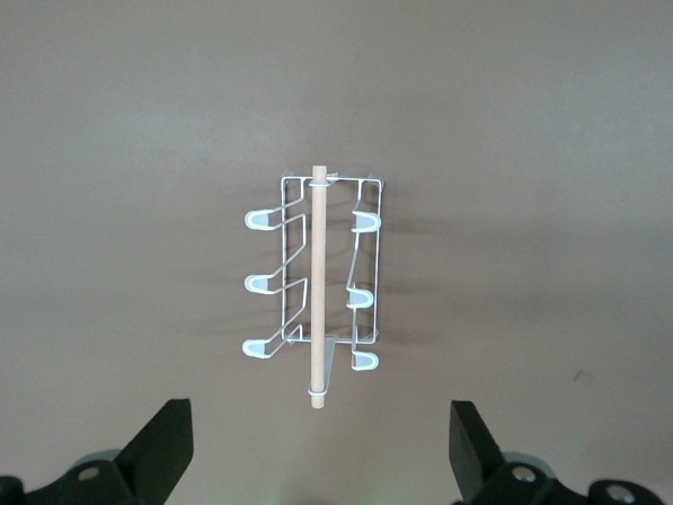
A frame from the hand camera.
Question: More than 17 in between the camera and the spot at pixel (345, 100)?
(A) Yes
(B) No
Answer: (A) Yes

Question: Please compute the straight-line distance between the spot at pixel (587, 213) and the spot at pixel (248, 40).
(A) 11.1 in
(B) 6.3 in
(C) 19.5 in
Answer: (C) 19.5 in

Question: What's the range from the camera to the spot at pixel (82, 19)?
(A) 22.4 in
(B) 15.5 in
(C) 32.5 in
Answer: (A) 22.4 in

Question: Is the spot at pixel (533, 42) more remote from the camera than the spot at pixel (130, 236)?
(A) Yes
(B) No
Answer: (B) No

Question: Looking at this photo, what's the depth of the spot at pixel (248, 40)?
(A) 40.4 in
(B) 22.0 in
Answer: (B) 22.0 in

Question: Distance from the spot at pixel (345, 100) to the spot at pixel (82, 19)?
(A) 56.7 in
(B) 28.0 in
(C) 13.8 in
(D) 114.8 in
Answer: (C) 13.8 in

